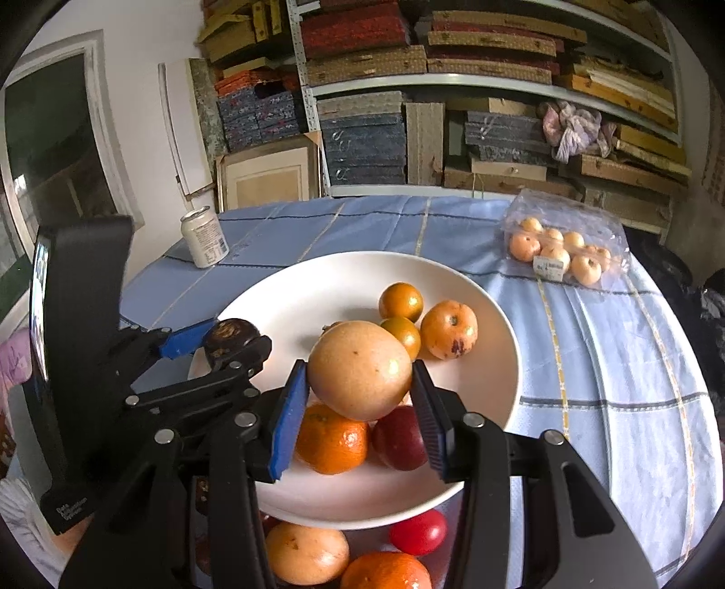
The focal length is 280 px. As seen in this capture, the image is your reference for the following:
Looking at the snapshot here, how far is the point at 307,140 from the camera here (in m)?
1.125

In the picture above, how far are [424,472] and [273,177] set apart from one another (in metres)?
1.379

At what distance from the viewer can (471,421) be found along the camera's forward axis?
73mm

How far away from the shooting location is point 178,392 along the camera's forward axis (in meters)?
0.104

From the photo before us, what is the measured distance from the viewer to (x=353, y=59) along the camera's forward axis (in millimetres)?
853

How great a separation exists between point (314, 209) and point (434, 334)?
0.407m

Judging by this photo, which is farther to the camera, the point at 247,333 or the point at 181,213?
the point at 181,213

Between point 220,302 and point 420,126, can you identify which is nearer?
point 220,302

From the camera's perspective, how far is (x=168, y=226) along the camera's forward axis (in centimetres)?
117.0

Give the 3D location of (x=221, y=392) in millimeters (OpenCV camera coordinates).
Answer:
(-70, 48, 124)

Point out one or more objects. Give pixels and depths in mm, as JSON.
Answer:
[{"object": "tan fruit", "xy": [360, 369], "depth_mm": 101}, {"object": "red fruit", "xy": [401, 437], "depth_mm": 133}]

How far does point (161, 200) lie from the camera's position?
109.9 centimetres

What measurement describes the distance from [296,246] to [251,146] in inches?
50.08

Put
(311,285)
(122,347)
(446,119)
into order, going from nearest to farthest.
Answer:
(122,347) → (311,285) → (446,119)

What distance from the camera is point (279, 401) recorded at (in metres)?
0.086

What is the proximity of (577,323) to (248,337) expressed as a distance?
0.991 ft

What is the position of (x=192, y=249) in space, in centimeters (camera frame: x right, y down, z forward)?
(-26.6, -7.9, 38.6)

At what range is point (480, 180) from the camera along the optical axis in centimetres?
104.6
